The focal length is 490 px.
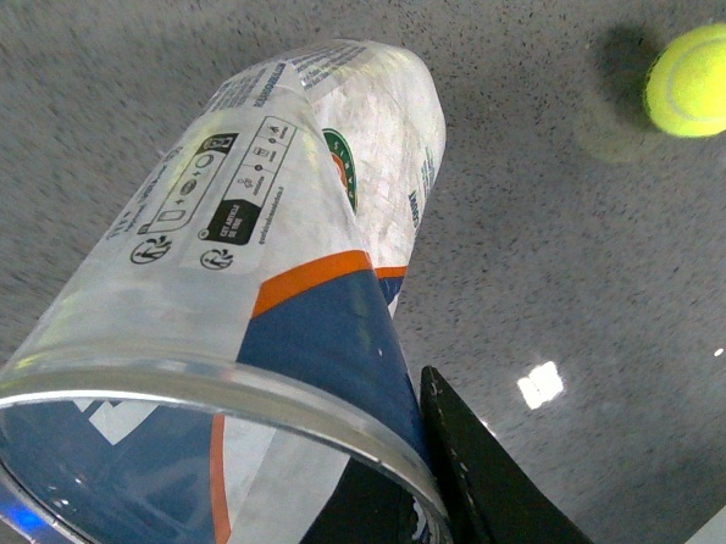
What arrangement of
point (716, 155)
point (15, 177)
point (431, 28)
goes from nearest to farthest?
point (15, 177)
point (431, 28)
point (716, 155)

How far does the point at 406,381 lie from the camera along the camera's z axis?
0.285 feet

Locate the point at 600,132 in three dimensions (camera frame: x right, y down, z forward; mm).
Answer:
(167, -98, 343)

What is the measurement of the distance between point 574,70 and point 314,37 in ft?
0.600

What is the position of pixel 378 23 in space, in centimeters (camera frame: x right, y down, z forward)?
(1.0, -14.9, 29.5)

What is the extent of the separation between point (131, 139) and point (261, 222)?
0.211m

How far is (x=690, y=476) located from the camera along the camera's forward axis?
1.152 feet

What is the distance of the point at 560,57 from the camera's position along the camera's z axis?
33.5 centimetres

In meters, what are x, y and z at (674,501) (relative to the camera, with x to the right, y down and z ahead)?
(0.225, 0.166, 0.345)

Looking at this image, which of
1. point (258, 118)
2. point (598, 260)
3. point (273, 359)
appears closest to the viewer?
point (273, 359)

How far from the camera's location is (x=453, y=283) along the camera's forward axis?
0.301 meters

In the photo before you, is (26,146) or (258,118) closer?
(258,118)

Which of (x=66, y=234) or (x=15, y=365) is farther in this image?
(x=66, y=234)

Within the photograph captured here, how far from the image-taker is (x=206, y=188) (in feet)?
0.279

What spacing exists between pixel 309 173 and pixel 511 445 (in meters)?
0.272

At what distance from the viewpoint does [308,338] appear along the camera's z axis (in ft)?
0.229

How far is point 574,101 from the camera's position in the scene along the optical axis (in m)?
0.337

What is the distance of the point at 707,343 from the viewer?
365 millimetres

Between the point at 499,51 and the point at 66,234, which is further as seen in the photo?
the point at 499,51

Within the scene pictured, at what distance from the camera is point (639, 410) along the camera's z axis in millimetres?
342

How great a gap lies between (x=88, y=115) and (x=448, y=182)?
20.2 cm

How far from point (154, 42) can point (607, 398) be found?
35.8cm

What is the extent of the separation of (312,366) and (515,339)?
0.270 m
